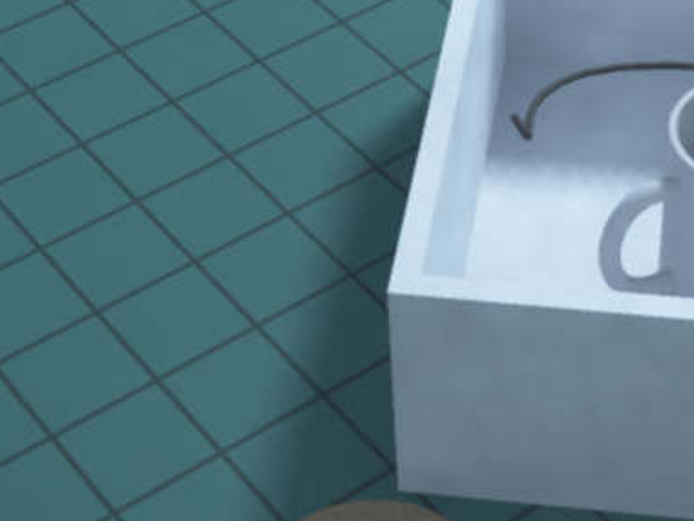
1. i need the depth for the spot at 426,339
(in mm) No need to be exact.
Approx. 787 mm
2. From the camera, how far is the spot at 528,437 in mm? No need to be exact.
Approx. 818 mm
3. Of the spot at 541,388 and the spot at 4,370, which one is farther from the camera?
The spot at 4,370
